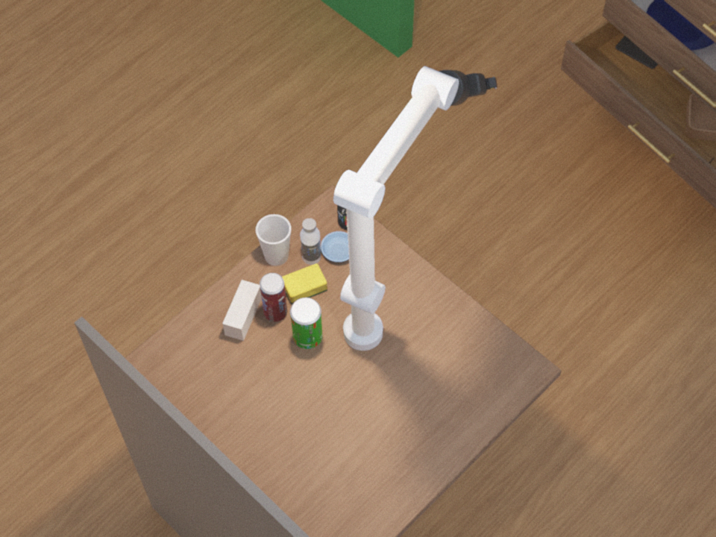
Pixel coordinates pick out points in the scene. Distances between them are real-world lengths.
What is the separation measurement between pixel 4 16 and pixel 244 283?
207.0cm

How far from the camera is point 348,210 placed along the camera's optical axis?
2316 millimetres

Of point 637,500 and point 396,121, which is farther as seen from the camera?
point 637,500

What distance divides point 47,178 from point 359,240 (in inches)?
75.61

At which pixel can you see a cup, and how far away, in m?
(274, 239), 2.879 m

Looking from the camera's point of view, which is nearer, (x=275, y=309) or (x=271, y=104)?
(x=275, y=309)

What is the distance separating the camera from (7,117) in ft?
13.589

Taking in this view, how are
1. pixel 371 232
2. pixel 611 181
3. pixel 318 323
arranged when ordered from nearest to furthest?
pixel 371 232
pixel 318 323
pixel 611 181

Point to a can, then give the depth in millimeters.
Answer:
(306, 323), 2665 millimeters

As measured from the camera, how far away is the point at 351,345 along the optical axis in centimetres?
275.9

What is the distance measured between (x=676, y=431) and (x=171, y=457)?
61.21 inches

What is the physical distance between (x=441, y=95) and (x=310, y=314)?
0.551m

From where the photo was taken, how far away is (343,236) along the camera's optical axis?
2900mm

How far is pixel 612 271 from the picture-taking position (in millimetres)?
3823

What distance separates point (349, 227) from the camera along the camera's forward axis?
93.22 inches

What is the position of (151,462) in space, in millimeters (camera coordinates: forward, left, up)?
(2954, 488, -456)

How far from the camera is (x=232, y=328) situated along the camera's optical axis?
9.005 ft

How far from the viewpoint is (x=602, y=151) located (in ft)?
13.305

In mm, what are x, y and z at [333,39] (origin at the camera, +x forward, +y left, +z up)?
(4304, 86, 785)
